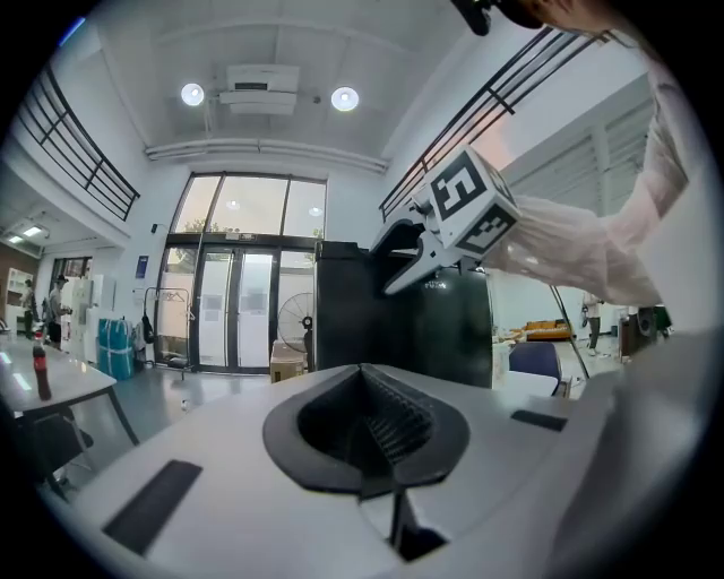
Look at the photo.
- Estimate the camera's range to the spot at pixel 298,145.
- About 3.28 meters
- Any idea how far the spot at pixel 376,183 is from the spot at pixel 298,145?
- About 2.27 meters
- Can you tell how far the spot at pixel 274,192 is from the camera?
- About 3.73 meters
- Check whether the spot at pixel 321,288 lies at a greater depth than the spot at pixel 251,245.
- No
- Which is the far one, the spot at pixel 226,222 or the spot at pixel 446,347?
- The spot at pixel 226,222
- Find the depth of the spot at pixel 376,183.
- About 4.37 meters
